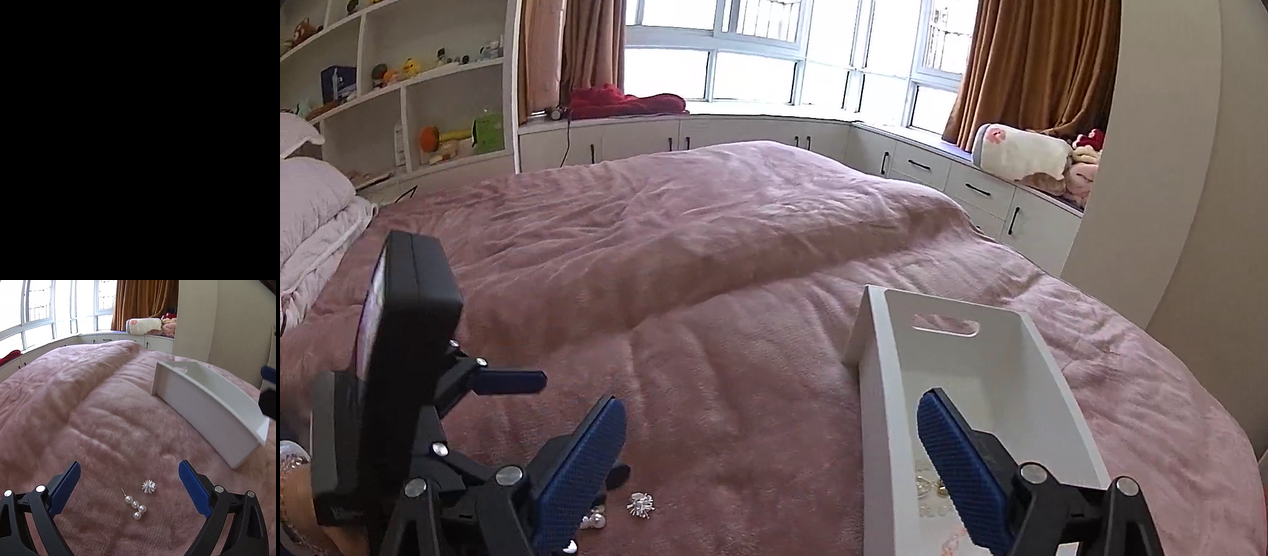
What's the distance to the spot at (118, 428) from the camera position? 24.0 cm
Say the depth of the pearl pin at (135, 506). 15.0 cm
Between the spot at (66, 477) and the pink blanket at (95, 418), which is further from where the shot was taken? the pink blanket at (95, 418)
For this image, determine the depth of the white tray at (201, 409). 24.6 cm
Which is nearest the camera out of the spot at (172, 398) and the spot at (165, 483)? the spot at (165, 483)
how far away is the spot at (100, 359) from the camera in this shot 43.2 cm
Need depth of the spot at (148, 342) from the camera. 148.5 cm
